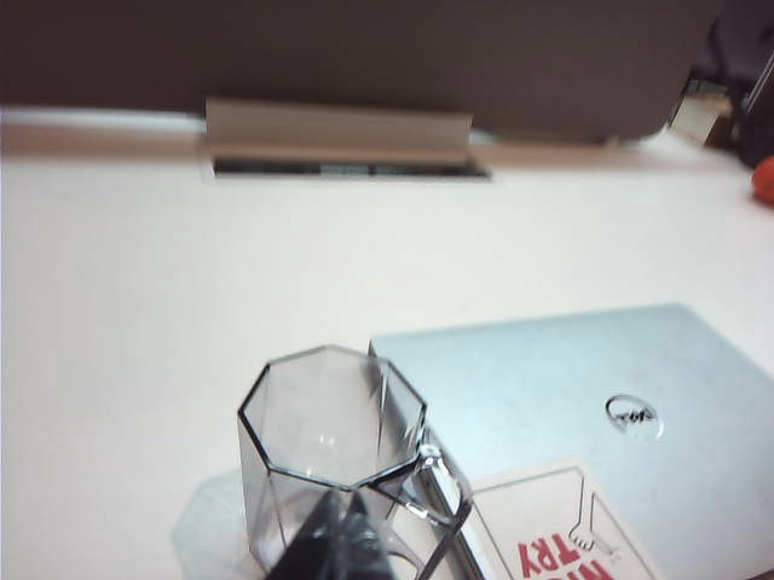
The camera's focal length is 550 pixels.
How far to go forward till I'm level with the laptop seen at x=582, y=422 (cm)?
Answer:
22.2 centimeters
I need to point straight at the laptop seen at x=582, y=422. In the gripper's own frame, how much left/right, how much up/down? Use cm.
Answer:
right 13.3 centimeters, down 18.1 centimeters
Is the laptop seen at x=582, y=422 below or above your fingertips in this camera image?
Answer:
above
